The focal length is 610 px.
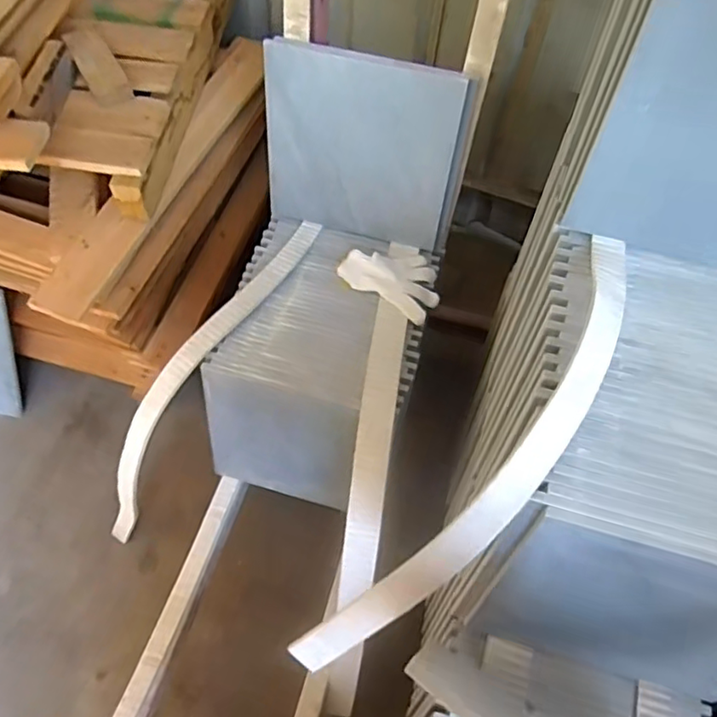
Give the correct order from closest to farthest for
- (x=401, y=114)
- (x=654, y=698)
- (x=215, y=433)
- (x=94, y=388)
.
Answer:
(x=654, y=698)
(x=401, y=114)
(x=215, y=433)
(x=94, y=388)

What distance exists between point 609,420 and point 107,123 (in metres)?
0.872

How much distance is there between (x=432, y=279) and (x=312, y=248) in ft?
0.710

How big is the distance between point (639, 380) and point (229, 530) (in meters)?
0.817

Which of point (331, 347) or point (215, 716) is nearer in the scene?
point (331, 347)

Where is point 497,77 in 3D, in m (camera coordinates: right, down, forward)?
(0.301, -0.608, 1.316)

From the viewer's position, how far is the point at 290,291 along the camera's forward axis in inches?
40.10

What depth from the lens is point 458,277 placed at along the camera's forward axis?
4.833 ft

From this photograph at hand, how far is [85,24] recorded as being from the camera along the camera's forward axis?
1.098m

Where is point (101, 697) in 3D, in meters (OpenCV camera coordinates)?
(-0.474, 0.626, 1.125)

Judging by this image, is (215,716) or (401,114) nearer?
(401,114)

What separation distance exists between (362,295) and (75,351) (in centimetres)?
72.4

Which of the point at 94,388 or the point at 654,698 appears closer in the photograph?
the point at 654,698

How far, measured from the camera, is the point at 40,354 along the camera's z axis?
4.375ft

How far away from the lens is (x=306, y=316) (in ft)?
3.268

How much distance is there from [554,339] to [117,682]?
1041 millimetres

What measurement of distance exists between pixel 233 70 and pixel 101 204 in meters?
0.415

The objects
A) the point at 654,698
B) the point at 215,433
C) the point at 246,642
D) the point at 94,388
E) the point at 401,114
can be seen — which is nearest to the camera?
the point at 654,698

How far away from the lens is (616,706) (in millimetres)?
708

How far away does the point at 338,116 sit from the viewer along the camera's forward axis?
934mm

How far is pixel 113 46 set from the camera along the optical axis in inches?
42.39

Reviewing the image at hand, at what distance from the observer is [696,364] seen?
0.621 metres

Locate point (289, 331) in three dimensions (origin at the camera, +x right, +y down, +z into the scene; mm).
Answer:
(-112, -43, 982)
